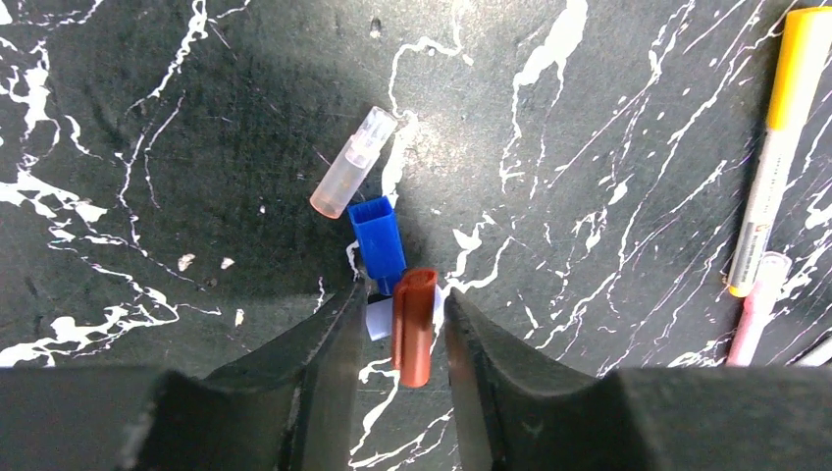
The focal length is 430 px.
Question: To slide the blue cap at (x=374, y=225) away from the yellow-orange cap at (x=806, y=33), which way should I push it, right or left, from the camera's view?
Options: left | right
Answer: left

Question: If y grows downward from the top of the photo, does the blue cap at (x=374, y=225) have a bigger y than the yellow-orange cap at (x=806, y=33)?
Options: yes | no
Answer: yes

Question: When handing tools across in bottom-to-top image order, which of the blue cap at (x=374, y=225) or the yellow-orange cap at (x=806, y=33) passes over last?
Options: the yellow-orange cap | the blue cap
Answer: the yellow-orange cap

Question: An arrow in the image starts at the yellow-orange cap at (x=806, y=33) and ends at the blue cap at (x=374, y=225). Ignoring vertical movement, which way does it point, left or right?
Options: right | left
Answer: left

